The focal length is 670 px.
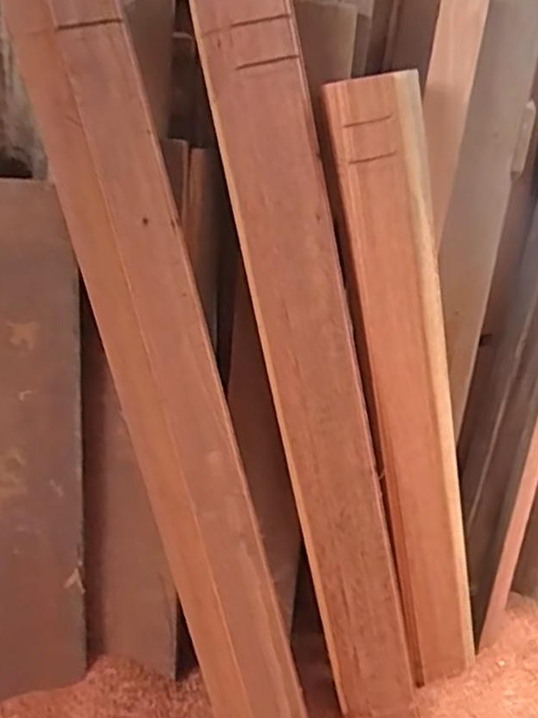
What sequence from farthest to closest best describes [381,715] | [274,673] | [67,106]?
[381,715]
[274,673]
[67,106]

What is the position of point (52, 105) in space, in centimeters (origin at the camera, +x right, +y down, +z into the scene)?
(-20.3, -23.9, 64.1)

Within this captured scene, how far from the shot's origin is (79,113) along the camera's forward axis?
63.0cm

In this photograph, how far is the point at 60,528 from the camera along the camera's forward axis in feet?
2.623

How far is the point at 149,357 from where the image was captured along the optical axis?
27.62 inches

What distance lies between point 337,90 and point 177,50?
0.600 ft

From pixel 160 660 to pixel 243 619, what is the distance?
17.5cm

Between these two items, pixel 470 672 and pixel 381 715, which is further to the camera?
pixel 470 672

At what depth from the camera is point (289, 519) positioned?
0.874 m

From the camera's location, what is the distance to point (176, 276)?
68.6 cm

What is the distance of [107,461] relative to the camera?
2.629ft

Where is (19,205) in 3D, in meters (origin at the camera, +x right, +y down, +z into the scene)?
(-0.250, -0.155, 0.686)

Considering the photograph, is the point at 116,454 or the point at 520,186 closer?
the point at 116,454

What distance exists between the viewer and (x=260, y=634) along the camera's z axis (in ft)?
2.546

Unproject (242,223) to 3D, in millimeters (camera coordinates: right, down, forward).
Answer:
(-29, -148, 726)

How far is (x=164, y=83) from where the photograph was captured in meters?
0.750

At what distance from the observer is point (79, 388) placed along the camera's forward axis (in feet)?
2.462

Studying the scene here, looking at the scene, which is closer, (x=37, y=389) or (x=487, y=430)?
(x=37, y=389)

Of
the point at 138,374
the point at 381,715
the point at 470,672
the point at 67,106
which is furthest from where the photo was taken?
the point at 470,672

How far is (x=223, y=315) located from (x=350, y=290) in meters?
0.161

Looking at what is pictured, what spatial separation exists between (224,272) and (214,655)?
0.448 meters

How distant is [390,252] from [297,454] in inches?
10.38

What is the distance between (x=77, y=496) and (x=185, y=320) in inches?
10.24
